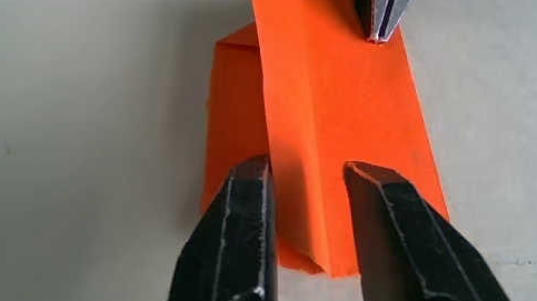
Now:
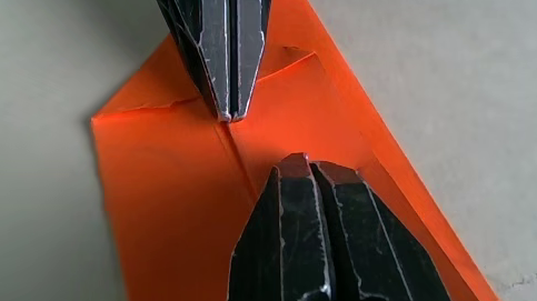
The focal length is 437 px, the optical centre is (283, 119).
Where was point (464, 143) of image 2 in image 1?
[495, 155]
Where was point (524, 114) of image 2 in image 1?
out of view
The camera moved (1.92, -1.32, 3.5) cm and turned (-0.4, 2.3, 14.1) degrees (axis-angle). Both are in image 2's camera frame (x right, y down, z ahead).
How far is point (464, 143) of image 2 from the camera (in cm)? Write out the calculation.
Same point in image 1: (495, 155)
Lens distortion: small
With the camera's turn undone = (495, 155) rotated by (0.4, -2.3, -14.1) degrees = (476, 102)
Parallax in y = 102 − 143 = -41 px
Pixels from centre = 102 − 119 = -17 px
Depth = (focal length × move down − pixels from centre × move ahead) / parallax = (437 × (-1.32) − (-17) × 3.5) / (-41) = (-576.84 − (-59.5)) / (-41) = -517.34 / (-41) = 12.6 cm
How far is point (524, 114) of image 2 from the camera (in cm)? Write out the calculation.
Same point in image 1: out of view, so can't triangulate
Depth by eye ≈ 13.2 cm
